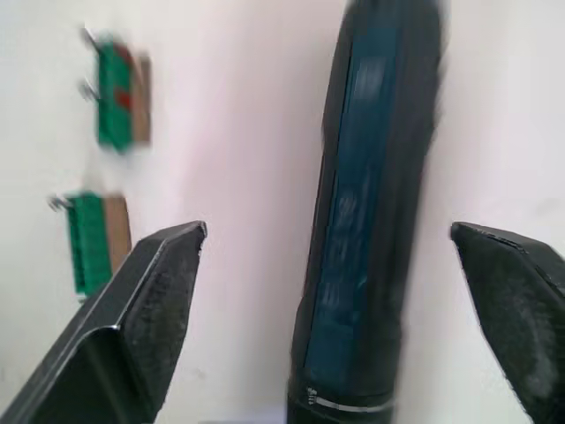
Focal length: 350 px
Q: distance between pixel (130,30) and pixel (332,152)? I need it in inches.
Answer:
5.0 inches.
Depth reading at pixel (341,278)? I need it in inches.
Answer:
4.2 inches.
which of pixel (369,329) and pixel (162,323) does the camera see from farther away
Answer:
Pixel (369,329).
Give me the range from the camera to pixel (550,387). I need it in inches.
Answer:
2.5 inches.
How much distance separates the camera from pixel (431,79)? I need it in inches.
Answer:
4.4 inches.
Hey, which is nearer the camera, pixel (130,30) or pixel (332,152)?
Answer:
Pixel (332,152).
